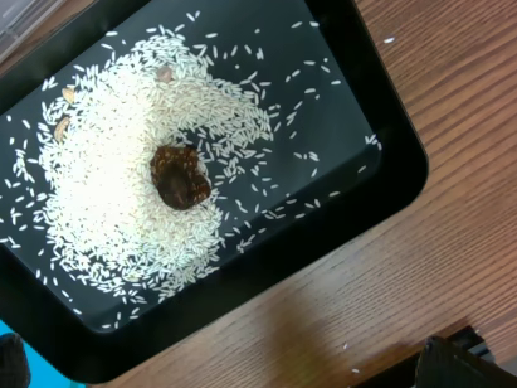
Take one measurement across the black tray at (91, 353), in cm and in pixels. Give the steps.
Physical span ≈ 19.5 cm
Edge pixels: (70, 23), (236, 305)
Span in pixels = √((236 − 70)² + (305 − 23)²) = 327 px
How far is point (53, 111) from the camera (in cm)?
24.8
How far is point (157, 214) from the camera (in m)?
0.28
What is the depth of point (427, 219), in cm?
29.9
